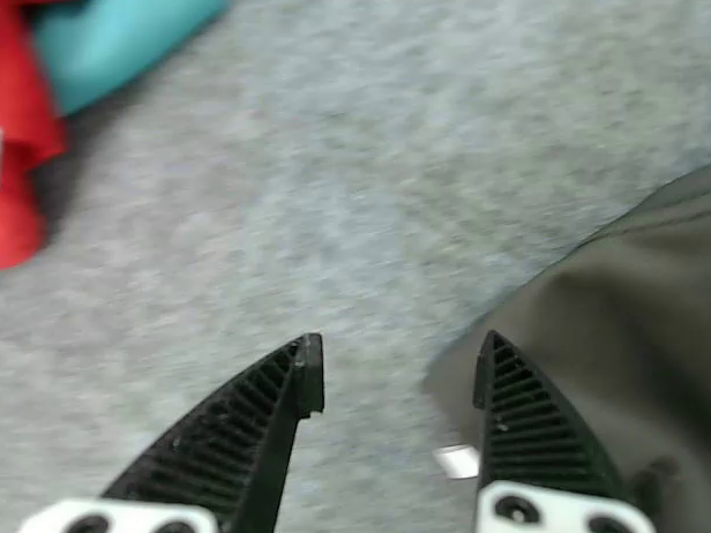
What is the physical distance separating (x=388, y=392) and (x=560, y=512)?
11.7cm

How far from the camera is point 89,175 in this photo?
16.2 centimetres

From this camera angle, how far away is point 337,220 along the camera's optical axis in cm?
16.8

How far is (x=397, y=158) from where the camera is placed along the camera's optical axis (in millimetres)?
163

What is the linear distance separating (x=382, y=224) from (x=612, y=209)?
0.073 meters

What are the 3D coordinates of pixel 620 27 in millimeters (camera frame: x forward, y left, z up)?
(154, -77, 69)

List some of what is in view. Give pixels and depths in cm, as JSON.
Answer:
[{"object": "red shirt", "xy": [9, 136], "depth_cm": 12.6}, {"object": "teal shirt", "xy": [125, 35], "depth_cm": 13.8}]

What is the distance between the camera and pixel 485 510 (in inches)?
2.92

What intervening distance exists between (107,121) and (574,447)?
150 millimetres

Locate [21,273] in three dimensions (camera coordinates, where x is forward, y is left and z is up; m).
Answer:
(0.171, 0.109, -0.002)

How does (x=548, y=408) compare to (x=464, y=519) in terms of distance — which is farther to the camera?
(x=464, y=519)

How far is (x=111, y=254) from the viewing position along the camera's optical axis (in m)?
0.169

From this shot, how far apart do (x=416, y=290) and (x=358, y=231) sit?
28mm

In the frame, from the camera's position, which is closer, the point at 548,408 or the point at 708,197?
the point at 548,408

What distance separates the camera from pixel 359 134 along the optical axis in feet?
0.525

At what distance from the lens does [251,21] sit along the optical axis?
15.0cm

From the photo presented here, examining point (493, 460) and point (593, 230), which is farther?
point (593, 230)

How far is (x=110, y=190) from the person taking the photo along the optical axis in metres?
0.163
